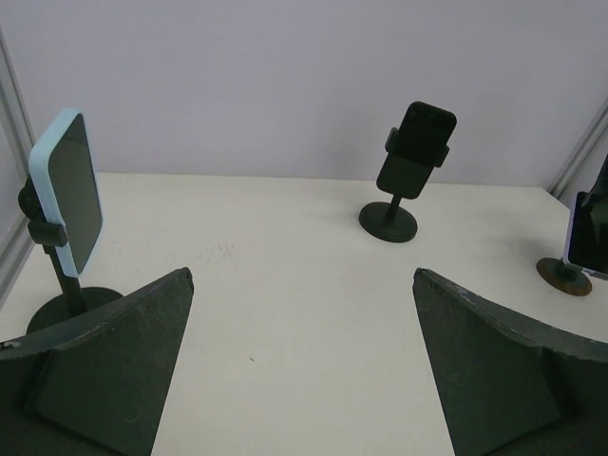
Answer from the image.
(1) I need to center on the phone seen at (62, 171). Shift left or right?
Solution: Left, no doubt.
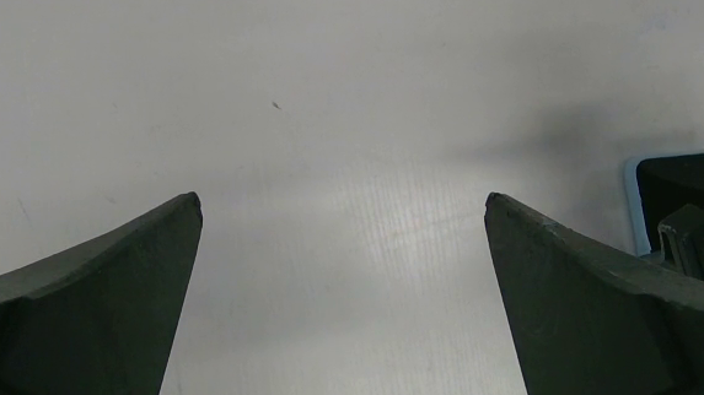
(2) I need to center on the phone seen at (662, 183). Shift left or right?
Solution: Right, no doubt.
